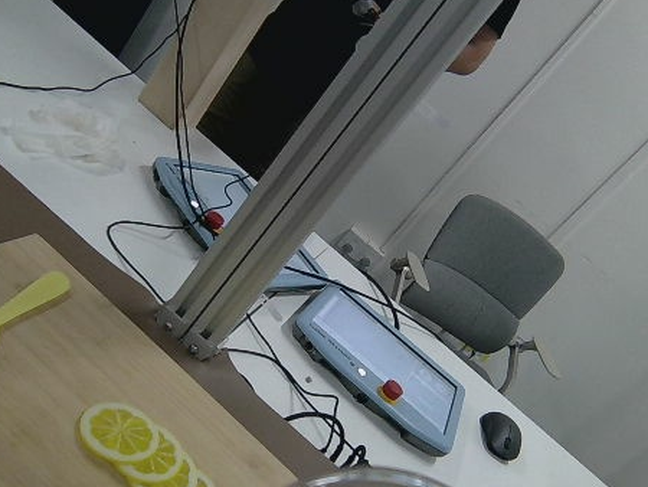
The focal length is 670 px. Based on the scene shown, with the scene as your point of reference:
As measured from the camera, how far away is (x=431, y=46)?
1.651 ft

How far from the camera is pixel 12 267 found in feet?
1.799

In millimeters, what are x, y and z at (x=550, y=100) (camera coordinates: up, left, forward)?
(480, -761, 2287)

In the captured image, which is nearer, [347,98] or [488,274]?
[347,98]

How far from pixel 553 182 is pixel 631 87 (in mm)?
381

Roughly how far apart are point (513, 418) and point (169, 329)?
2.779 feet

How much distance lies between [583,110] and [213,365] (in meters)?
1.983

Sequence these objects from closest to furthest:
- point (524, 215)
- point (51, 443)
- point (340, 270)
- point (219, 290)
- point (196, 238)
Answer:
point (51, 443) → point (219, 290) → point (196, 238) → point (340, 270) → point (524, 215)

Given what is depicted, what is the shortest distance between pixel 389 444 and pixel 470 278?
126.9 centimetres

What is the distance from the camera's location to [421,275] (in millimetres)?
1889

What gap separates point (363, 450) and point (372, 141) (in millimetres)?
354

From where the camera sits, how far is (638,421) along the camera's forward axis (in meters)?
2.483

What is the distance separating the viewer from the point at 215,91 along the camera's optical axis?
1319 millimetres

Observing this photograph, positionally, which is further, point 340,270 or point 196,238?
point 340,270

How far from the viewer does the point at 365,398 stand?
3.125 feet

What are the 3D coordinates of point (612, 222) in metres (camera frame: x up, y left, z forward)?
(0.071, -0.995, 2.332)

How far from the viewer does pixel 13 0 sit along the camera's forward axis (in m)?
1.276

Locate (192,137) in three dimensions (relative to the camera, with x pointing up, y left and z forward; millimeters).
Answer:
(207, 258, 1307)

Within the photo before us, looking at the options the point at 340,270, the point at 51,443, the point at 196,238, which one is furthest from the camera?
the point at 340,270

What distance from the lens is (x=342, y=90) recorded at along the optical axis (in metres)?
0.527

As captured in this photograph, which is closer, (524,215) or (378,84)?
(378,84)

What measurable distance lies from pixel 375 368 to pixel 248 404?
1.346ft

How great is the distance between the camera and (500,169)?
7.868 ft
